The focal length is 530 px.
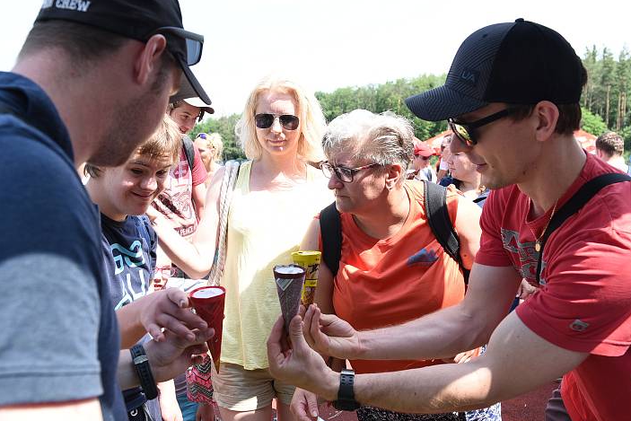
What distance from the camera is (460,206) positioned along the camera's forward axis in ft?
10.3

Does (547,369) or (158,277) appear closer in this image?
(547,369)

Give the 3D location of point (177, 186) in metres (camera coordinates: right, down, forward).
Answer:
(-1.30, -0.23, 4.93)

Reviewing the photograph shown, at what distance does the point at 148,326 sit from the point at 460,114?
1542 millimetres

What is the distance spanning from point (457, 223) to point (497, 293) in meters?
0.51

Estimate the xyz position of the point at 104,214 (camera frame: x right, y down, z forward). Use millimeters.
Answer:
(-1017, 17, 2537)

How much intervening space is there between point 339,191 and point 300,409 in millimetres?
1282

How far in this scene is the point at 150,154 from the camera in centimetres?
269

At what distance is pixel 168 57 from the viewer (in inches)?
55.3

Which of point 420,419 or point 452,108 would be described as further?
point 420,419

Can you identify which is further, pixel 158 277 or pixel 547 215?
pixel 158 277

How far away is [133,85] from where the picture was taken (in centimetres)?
128

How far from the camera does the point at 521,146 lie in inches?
85.9

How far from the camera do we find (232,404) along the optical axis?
337 centimetres

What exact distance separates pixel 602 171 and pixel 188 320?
69.1 inches

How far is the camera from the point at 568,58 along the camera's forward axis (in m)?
2.14

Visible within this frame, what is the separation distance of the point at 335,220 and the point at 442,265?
69cm

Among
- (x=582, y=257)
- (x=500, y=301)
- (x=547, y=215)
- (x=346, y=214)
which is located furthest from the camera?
(x=346, y=214)

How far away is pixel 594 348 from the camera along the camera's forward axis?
73.0 inches

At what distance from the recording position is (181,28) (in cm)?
145

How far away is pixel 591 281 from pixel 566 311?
135 millimetres

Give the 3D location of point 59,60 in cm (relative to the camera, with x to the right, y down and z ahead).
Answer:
(-57, -33, 117)

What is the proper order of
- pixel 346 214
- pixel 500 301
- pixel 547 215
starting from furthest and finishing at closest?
pixel 346 214 → pixel 500 301 → pixel 547 215
